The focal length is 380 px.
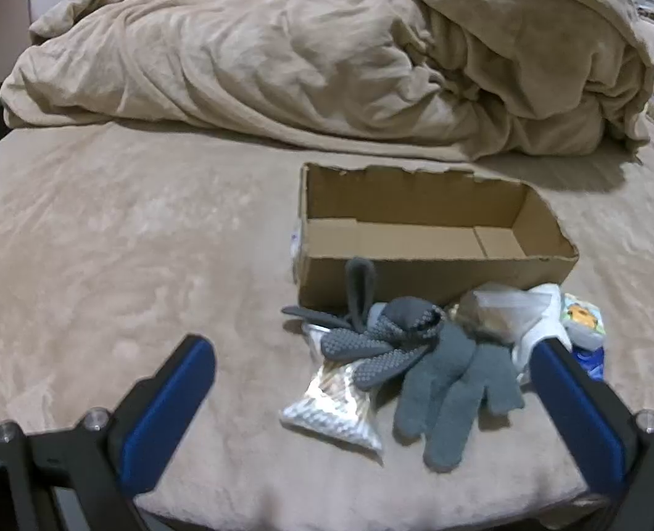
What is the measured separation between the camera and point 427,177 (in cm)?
36.6

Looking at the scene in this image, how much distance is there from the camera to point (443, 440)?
0.248 metres

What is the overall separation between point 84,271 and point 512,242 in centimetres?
46.8

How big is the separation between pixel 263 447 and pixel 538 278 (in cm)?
27.2

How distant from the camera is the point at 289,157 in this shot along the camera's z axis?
19.32 inches

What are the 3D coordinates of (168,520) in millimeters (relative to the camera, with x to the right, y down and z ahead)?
(-120, 185, 211)

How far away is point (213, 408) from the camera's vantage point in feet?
0.856

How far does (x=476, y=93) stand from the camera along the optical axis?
500 millimetres

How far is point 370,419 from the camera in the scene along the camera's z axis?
24.8 centimetres

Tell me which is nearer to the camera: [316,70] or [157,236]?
[157,236]

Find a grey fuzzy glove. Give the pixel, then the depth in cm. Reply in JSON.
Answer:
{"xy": [453, 391], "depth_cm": 26.3}

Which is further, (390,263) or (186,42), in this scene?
(186,42)

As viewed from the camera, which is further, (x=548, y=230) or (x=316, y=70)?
(x=316, y=70)

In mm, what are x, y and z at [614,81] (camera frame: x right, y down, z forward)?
(417, -267, 388)

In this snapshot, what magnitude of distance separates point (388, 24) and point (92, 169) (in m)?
0.453

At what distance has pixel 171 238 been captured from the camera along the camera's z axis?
372 mm

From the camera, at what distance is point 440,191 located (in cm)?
37.7

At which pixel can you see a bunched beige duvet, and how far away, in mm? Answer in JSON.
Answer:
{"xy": [342, 46], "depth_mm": 426}

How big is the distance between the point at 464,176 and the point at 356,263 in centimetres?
18.8
